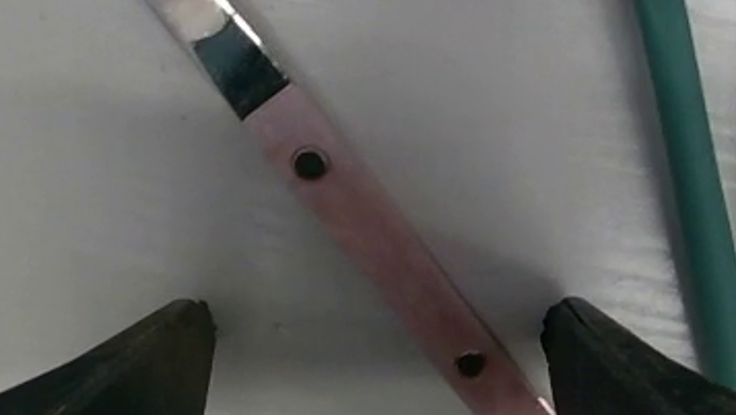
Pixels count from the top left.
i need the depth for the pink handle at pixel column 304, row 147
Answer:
~13.6 centimetres
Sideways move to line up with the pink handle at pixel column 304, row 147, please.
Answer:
1.2 centimetres to the left
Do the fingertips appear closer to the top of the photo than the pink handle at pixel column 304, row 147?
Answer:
no
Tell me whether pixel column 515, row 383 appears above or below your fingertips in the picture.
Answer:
below
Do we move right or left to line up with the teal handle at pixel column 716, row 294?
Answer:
right
